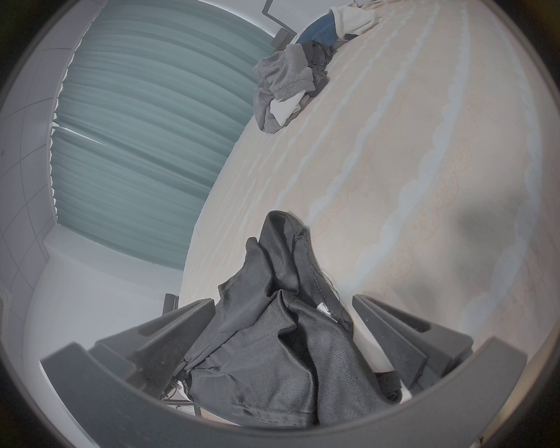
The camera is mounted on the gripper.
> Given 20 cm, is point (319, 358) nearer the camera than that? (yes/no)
Yes.
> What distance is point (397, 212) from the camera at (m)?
0.089 m.
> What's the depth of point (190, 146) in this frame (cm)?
127.1 cm.
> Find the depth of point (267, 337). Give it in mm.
125 mm.
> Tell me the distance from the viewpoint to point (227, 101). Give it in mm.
1121 mm.
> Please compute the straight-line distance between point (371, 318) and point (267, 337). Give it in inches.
4.0 in.
